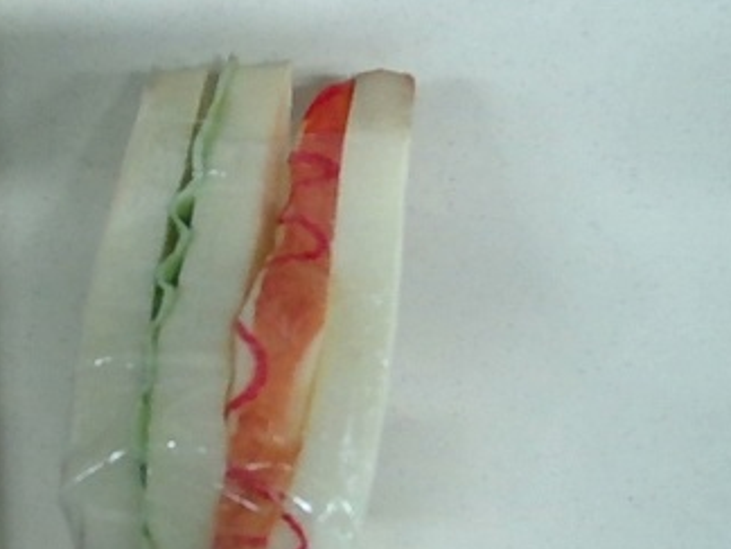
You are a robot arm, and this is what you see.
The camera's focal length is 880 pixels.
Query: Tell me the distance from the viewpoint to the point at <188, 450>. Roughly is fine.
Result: 5 inches
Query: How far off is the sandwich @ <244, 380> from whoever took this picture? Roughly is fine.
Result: 5 inches
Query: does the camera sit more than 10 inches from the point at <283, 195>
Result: Nope
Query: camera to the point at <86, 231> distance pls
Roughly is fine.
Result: 7 inches
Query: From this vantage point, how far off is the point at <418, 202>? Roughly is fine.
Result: 7 inches
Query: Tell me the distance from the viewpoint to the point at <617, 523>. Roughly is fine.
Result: 9 inches
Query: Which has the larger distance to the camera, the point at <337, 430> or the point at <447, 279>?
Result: The point at <447, 279>
